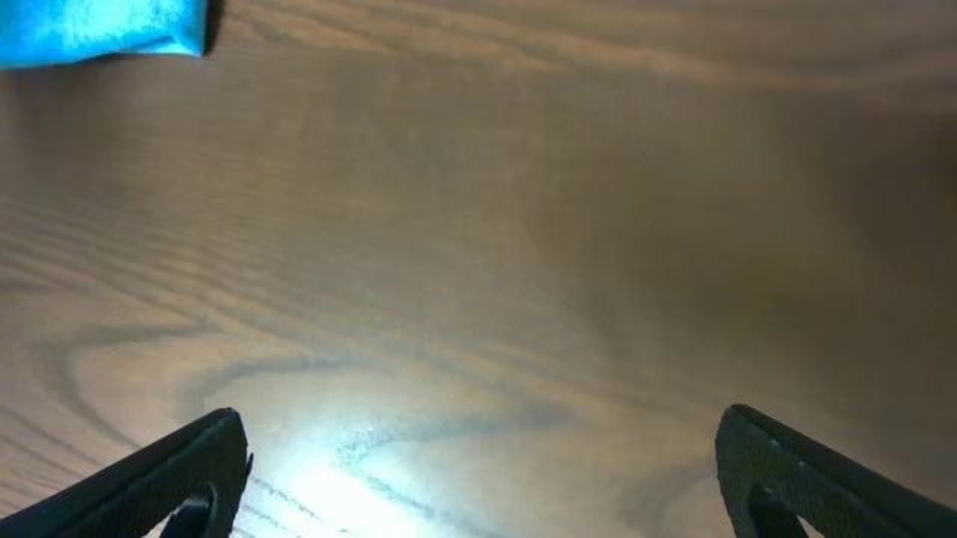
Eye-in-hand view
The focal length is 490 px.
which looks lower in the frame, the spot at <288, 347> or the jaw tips the jaw tips
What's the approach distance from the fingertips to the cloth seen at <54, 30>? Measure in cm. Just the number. 25.1
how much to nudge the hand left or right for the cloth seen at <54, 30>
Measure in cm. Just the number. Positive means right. -25.6
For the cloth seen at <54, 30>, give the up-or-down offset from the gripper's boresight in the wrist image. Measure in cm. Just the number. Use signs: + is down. -8.0
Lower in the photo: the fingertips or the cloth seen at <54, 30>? the fingertips
